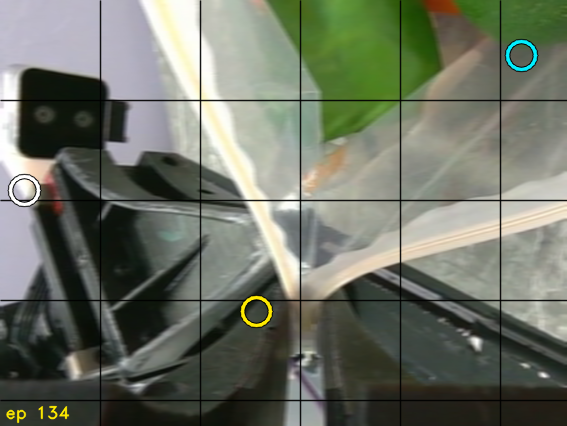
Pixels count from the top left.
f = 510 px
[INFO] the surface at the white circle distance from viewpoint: 24 centimetres.
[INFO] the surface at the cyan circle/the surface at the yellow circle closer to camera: The surface at the yellow circle.
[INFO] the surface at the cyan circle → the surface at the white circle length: 23 centimetres.
